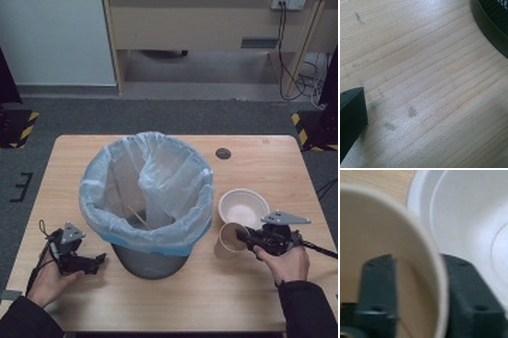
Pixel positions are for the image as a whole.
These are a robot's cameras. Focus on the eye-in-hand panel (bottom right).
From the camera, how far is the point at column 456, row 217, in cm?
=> 18.3
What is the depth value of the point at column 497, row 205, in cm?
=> 20.1
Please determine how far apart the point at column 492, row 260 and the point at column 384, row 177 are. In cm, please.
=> 10.2
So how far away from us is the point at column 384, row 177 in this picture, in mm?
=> 243
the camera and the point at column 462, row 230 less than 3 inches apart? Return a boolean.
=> false
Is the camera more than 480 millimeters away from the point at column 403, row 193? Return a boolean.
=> false
